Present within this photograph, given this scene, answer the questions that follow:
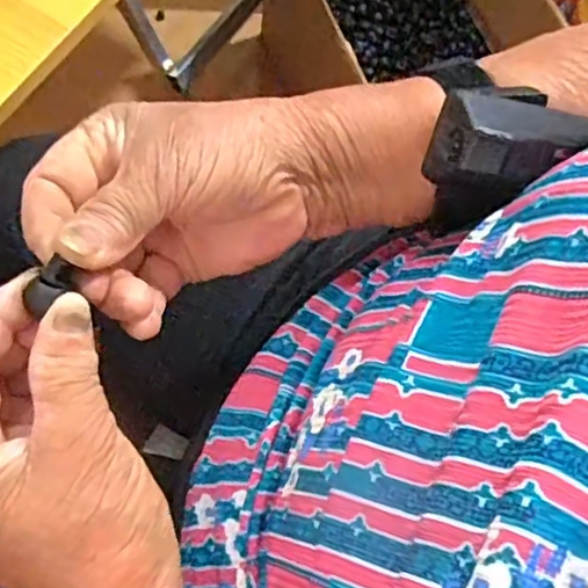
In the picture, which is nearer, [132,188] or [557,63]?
[132,188]

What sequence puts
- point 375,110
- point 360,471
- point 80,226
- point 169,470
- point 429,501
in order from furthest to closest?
point 169,470
point 375,110
point 80,226
point 360,471
point 429,501

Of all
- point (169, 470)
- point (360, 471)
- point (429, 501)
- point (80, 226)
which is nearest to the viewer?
point (429, 501)

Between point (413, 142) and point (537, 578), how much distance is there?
0.18 metres

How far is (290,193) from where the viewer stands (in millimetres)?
284

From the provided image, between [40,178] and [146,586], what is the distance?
0.505ft

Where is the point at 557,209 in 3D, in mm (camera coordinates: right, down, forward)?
(79, -25, 219)

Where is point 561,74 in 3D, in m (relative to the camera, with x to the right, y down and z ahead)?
(0.104, -0.085, 0.288)

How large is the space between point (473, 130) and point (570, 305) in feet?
0.26

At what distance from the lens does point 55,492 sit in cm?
21.5

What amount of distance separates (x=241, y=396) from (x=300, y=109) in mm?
121

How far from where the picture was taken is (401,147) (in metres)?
0.29

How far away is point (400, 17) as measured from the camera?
0.99 metres

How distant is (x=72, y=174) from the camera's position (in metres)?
0.27

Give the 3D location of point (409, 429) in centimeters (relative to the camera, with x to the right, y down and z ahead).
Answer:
(3.5, 4.2, 21.7)

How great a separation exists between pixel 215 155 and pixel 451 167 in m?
0.09

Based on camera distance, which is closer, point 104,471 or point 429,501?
point 429,501

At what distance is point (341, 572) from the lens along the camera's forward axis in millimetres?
207

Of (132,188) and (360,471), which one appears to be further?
(132,188)

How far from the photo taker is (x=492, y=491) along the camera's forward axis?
18.2cm

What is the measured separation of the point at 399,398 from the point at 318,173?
0.344ft

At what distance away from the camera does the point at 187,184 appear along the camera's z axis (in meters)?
0.26

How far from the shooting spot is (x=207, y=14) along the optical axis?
112.0 centimetres
